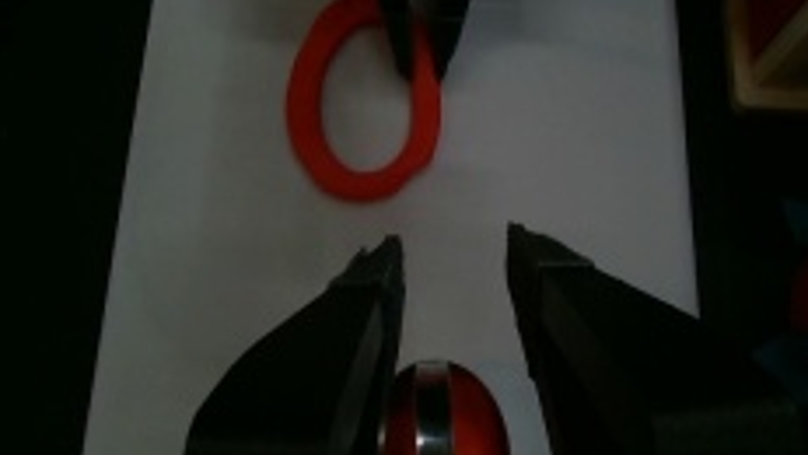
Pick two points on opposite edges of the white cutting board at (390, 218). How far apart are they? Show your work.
True span ≈ 24.8 cm
Opposite edges: (126, 178), (690, 265)
Apparent span = √((690 - 126)² + (265 - 178)²) = 571 px
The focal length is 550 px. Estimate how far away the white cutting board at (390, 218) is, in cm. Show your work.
Depth = focal length × true span / apparent span = 550 × 24.8 / 571 = 23.9 cm
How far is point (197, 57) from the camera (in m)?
0.254
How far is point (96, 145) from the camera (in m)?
0.247
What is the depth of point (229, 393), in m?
0.078
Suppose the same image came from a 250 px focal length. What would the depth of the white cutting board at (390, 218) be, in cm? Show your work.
Depth = focal length × true span / apparent span = 250 × 24.8 / 571 = 10.9 cm
